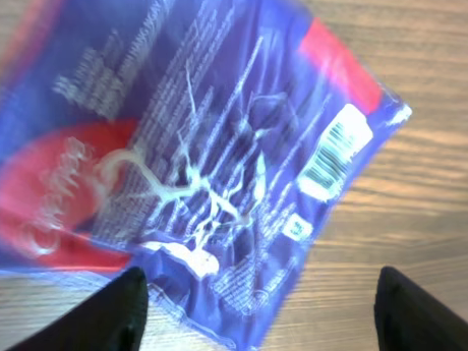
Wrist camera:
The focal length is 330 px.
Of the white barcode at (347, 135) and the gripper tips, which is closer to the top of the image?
the white barcode at (347, 135)
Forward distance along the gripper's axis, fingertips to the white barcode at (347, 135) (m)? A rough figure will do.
0.10
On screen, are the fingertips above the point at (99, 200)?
no
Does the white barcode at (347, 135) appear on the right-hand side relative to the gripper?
yes
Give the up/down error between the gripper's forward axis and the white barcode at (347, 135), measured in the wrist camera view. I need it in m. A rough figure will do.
0.01 up
